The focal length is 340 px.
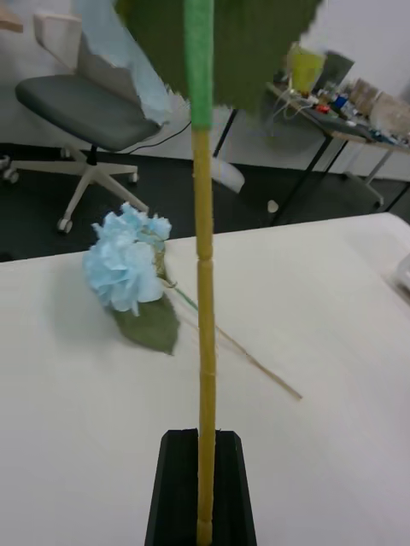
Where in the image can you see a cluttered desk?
[342, 95]

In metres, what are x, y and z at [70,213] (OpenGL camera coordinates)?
(-0.579, 0.261, -1.458)

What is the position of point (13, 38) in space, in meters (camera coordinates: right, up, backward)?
(-0.799, 0.990, -1.395)

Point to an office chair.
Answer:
(81, 112)

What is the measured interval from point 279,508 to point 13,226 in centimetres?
142.9

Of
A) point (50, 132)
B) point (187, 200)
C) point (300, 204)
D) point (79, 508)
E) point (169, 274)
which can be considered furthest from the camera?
point (300, 204)

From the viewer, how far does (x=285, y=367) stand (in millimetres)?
419

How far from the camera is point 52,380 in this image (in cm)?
29.9

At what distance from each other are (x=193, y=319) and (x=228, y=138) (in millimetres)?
2320

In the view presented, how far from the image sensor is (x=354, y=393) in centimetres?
43.1

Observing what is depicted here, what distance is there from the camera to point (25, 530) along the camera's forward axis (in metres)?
0.224

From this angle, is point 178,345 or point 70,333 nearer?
point 70,333

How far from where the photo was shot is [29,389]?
0.287m

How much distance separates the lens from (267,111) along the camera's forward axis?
2.425 meters

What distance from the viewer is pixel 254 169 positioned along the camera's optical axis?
2847 mm

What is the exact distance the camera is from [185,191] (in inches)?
83.45

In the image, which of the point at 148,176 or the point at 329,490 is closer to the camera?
the point at 329,490

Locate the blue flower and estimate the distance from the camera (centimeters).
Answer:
(128, 260), 33.0 centimeters

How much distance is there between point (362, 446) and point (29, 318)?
0.389 meters

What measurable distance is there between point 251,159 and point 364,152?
1.617 m
